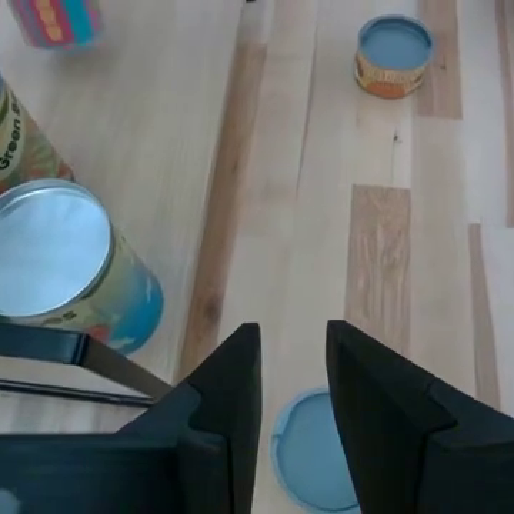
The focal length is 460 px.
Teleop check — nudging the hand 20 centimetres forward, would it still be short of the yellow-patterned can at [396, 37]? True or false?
True
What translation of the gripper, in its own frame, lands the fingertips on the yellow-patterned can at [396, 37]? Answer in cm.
The TCP reaches the yellow-patterned can at [396, 37] after a tool-frame translation of 11.5 centimetres to the right, 10.2 centimetres up and 34.3 centimetres forward.
